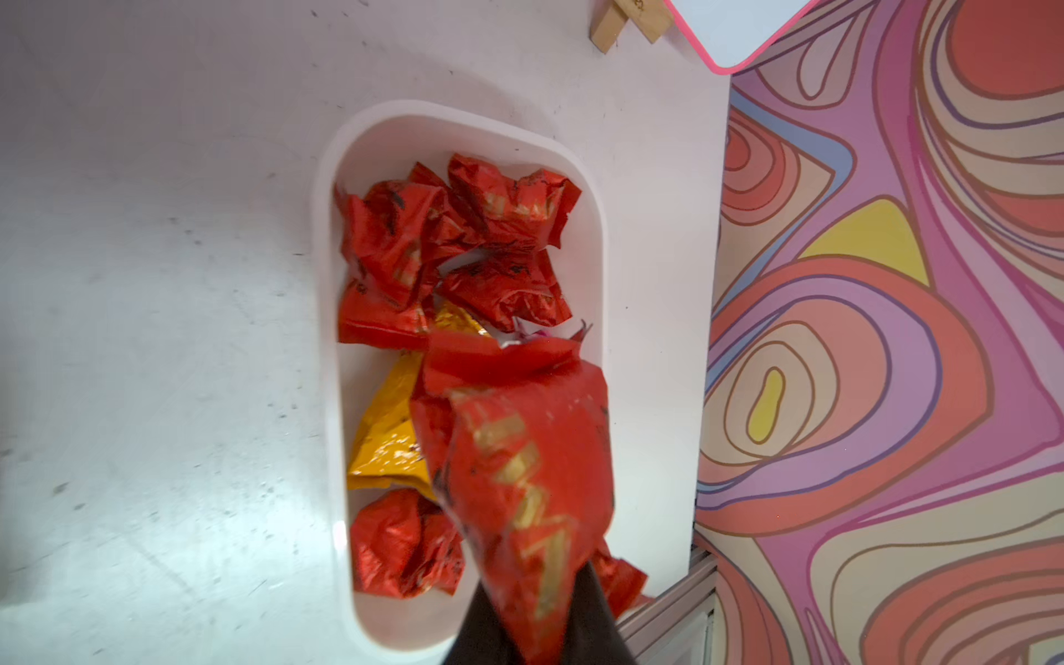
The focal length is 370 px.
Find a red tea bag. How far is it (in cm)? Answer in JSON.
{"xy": [504, 287], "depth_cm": 22.4}
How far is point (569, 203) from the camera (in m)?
0.222
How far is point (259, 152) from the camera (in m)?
0.178
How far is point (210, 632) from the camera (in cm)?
18.0
